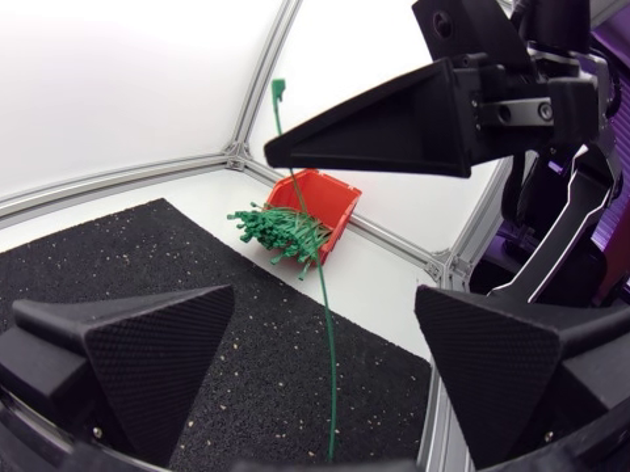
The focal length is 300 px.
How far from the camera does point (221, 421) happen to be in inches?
9.75

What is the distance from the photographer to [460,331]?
0.249 ft

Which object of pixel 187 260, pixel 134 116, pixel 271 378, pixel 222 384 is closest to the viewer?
pixel 222 384

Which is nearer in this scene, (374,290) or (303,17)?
(374,290)

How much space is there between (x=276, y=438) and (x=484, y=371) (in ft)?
0.890

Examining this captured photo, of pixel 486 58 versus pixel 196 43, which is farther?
pixel 196 43

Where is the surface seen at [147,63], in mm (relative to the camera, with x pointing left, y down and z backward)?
(345, -341, -458)

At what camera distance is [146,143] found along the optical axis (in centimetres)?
58.3

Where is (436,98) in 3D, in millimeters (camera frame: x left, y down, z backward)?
(-46, -51, -97)

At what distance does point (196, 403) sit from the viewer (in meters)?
0.254

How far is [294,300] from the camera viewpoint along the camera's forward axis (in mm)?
458

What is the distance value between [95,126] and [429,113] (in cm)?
59.9

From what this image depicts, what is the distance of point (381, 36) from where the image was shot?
63.5 cm

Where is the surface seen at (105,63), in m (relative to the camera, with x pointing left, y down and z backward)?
(0.387, -0.303, -0.372)

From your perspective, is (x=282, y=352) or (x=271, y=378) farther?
(x=282, y=352)

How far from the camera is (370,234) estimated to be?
0.788 m

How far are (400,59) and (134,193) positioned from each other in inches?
28.08

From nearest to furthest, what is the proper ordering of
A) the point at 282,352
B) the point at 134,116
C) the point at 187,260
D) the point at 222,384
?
the point at 222,384 < the point at 282,352 < the point at 187,260 < the point at 134,116

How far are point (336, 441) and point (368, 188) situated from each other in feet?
2.090

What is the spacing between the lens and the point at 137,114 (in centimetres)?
51.4

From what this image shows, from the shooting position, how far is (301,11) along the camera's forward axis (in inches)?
26.84

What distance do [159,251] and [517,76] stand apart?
1.585 feet

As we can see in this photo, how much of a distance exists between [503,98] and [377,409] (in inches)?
14.19
